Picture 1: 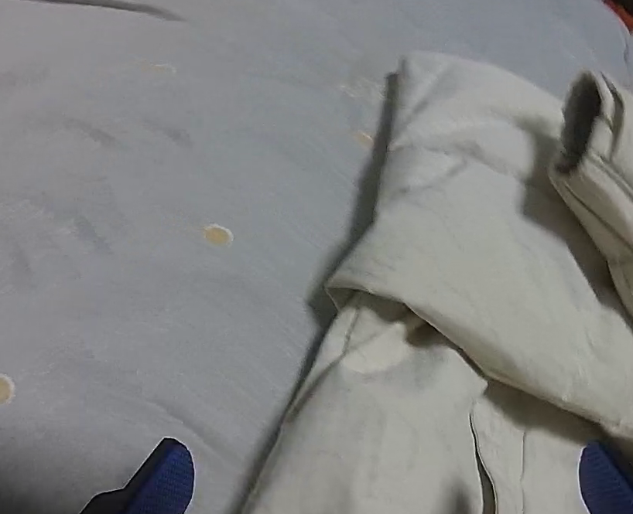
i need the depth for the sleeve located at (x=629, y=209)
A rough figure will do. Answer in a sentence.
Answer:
The distance from the camera to the sleeve located at (x=629, y=209) is 16 cm.
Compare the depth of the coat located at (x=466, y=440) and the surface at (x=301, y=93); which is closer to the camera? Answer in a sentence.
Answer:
In the depth comparison of the coat located at (x=466, y=440) and the surface at (x=301, y=93), the closer one is the coat located at (x=466, y=440).
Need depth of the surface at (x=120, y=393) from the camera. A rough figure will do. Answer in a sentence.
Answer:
Relative to the camera, the surface at (x=120, y=393) sits at a depth of 15 cm.
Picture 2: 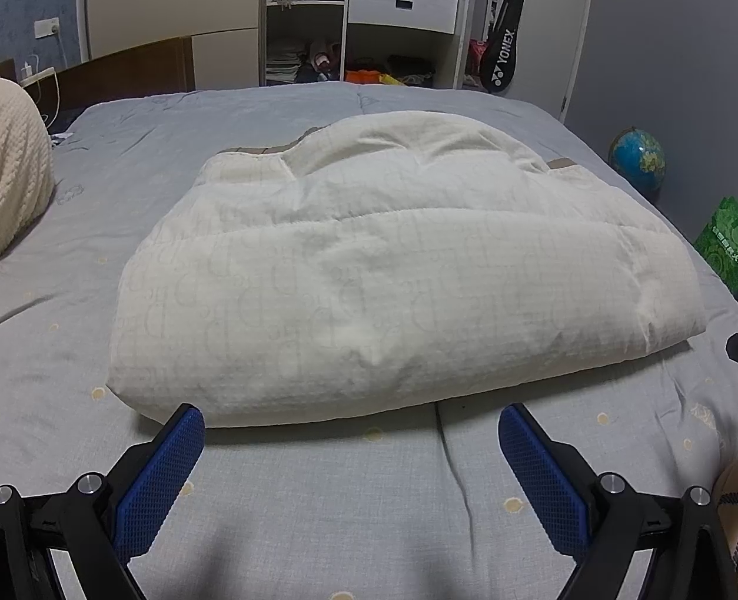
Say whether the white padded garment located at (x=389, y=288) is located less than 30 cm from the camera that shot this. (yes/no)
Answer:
yes
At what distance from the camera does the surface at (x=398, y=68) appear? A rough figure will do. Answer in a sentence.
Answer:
Along the camera's viewing axis, the surface at (x=398, y=68) is 162 cm out.
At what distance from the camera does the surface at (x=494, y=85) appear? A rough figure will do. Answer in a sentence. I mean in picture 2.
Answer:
The surface at (x=494, y=85) is at a depth of 161 cm.
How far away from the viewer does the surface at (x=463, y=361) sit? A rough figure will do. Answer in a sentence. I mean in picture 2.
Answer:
The camera is separated from the surface at (x=463, y=361) by 19 cm.
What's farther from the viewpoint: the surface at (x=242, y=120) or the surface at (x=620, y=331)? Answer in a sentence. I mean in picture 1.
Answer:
Between the surface at (x=242, y=120) and the surface at (x=620, y=331), the more distant from the lens is the surface at (x=242, y=120).
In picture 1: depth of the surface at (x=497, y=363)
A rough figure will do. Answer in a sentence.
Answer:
Looking through the camera, the surface at (x=497, y=363) is about 17 cm away.
